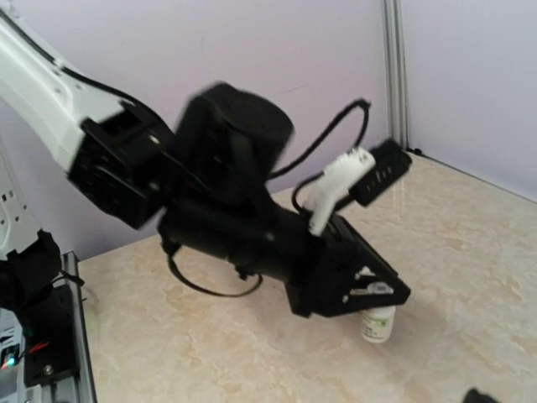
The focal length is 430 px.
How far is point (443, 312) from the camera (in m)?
0.471
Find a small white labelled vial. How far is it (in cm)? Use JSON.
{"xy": [377, 319], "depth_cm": 36.4}
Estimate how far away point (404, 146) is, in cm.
96.6
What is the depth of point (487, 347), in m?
0.413
